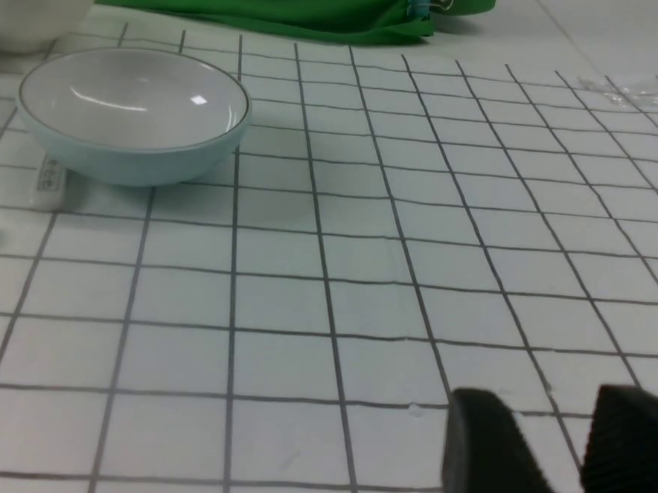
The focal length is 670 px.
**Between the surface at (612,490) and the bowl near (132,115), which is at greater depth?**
The more distant is the bowl near (132,115).

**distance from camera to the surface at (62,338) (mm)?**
About 286 mm from the camera.

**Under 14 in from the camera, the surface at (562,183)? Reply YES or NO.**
NO.

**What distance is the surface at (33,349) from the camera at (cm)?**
Somewhere near 27.9 cm.

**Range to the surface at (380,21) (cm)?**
Maybe 62.2 cm.

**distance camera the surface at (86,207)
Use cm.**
About 35.8 cm from the camera.

